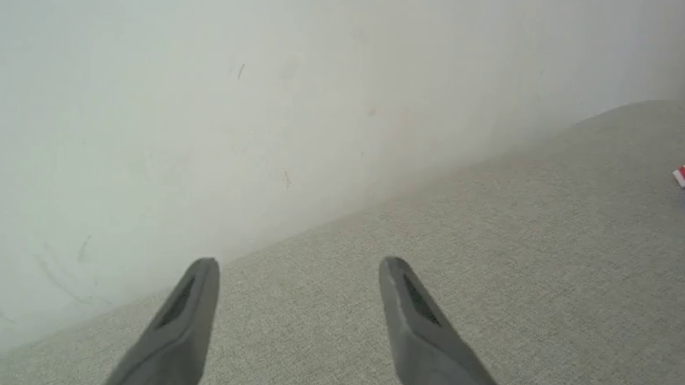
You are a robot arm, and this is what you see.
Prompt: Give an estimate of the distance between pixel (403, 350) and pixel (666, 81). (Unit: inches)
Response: 40.6 inches

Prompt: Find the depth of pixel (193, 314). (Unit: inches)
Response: 3.1 inches

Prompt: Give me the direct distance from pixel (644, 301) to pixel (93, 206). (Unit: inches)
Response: 17.4 inches

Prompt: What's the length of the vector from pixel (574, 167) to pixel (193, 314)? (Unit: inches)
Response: 16.7 inches

